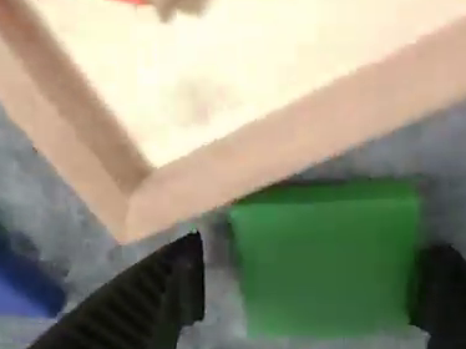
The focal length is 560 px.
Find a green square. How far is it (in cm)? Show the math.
Pixel: (327, 251)
Opposite edges: (240, 266), (417, 254)
Size in pixels = √((417 - 240)² + (266 - 254)²) = 177 px
Actual size ≈ 3.6 cm
Depth = focal length · actual size / size in pixels = 560 · 3.6 / 177 = 11.4 cm
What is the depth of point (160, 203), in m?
0.113
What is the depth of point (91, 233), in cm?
12.9
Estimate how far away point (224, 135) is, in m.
0.111
